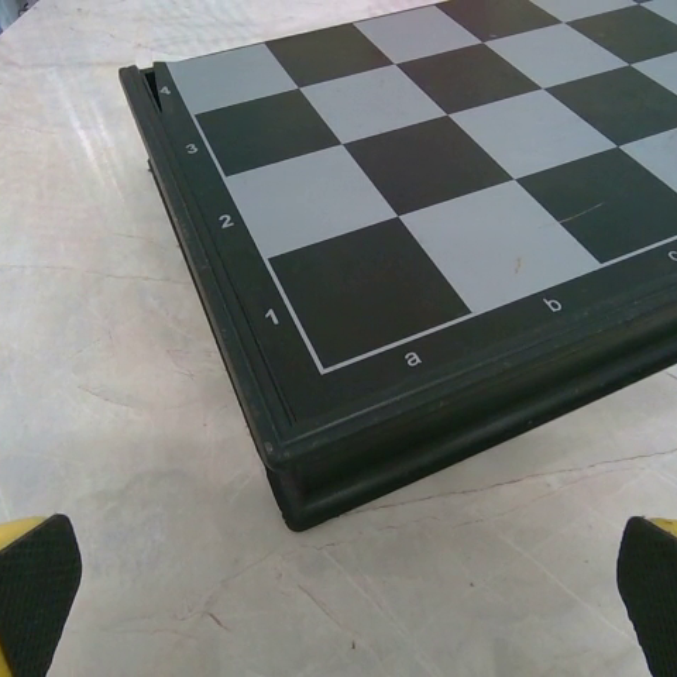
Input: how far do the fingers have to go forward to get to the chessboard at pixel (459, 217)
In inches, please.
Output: About 3.5 in along the axis.
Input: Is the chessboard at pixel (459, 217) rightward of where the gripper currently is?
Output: yes
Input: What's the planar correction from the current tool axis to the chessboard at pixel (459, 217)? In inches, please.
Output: Move 1.3 in to the right and 1.4 in up.
